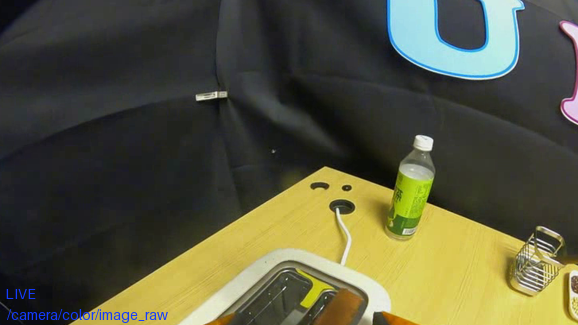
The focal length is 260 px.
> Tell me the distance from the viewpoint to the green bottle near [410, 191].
Approximately 40.4 centimetres.
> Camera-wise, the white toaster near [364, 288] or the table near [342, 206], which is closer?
The white toaster is nearer the lens.
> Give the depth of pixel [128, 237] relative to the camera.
Pixel [128, 237] sits about 65.5 centimetres away.
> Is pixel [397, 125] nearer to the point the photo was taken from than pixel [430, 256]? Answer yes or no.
No
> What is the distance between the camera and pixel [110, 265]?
Estimated at 60.7 centimetres.
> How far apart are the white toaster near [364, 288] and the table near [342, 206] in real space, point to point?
About 40.7 centimetres apart.
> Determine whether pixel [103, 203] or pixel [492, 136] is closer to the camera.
Pixel [492, 136] is closer to the camera.
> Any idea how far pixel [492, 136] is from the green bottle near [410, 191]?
~27.4 centimetres
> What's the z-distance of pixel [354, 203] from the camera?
57.5 centimetres, roughly.
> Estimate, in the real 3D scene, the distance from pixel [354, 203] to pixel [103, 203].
Roughly 67.1 centimetres in a straight line.
